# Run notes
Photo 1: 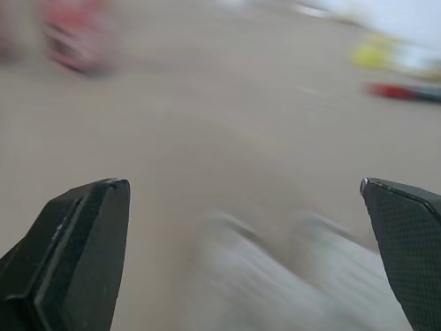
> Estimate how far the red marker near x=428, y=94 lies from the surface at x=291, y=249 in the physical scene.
295 millimetres.
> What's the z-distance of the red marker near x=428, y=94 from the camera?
395 millimetres.
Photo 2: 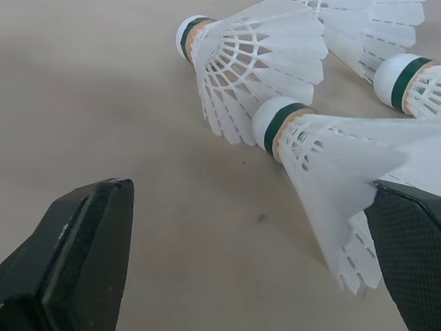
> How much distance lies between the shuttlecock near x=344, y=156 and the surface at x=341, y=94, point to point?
81 millimetres.
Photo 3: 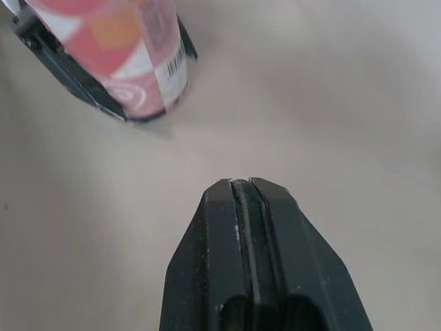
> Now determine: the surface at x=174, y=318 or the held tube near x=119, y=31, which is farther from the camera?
The held tube near x=119, y=31.
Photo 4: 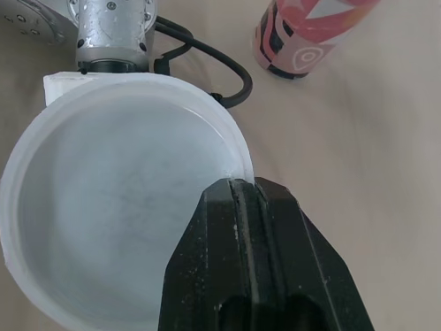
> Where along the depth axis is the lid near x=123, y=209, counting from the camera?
100 millimetres.
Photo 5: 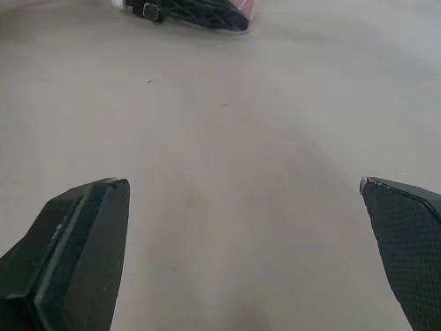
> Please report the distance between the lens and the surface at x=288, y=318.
119 millimetres.
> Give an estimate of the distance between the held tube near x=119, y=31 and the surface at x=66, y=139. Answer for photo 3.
96 millimetres.
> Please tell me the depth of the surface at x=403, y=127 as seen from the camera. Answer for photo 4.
330 millimetres.
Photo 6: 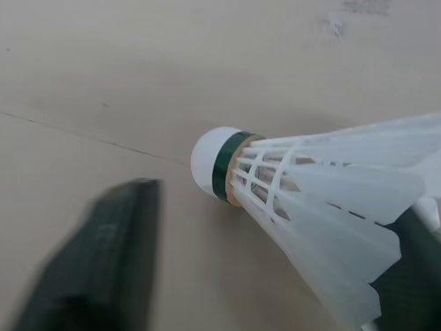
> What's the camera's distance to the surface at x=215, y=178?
106 millimetres.
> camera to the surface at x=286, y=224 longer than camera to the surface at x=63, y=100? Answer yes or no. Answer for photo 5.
No.
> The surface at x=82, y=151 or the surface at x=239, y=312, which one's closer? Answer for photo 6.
The surface at x=239, y=312.
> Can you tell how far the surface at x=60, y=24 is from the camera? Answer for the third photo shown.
132 millimetres.
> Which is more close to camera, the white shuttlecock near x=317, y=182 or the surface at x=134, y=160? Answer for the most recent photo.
The white shuttlecock near x=317, y=182.
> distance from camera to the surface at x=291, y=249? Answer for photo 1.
218 millimetres.
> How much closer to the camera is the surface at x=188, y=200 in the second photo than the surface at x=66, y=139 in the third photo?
79 millimetres.
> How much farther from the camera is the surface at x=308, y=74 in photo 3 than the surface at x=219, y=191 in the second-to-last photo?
38 millimetres.
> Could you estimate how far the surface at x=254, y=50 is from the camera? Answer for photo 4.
303 millimetres.
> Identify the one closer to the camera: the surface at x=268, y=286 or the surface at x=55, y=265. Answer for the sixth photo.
The surface at x=55, y=265.
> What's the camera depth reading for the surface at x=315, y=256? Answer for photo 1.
213 millimetres.
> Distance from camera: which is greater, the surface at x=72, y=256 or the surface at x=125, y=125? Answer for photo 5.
The surface at x=125, y=125.
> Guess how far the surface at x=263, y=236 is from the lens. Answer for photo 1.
223 millimetres.
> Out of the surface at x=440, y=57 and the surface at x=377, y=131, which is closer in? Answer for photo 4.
The surface at x=377, y=131.
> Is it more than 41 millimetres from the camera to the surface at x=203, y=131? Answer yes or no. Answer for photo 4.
Yes.
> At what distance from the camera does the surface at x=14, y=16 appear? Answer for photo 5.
270 millimetres.
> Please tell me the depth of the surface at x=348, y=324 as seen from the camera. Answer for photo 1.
185 millimetres.
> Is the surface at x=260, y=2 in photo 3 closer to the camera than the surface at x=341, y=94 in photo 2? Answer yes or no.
No.
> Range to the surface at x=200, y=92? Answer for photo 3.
205 millimetres.
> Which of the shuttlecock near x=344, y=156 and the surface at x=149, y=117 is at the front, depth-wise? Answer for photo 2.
The shuttlecock near x=344, y=156.
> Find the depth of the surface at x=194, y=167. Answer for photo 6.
110 millimetres.
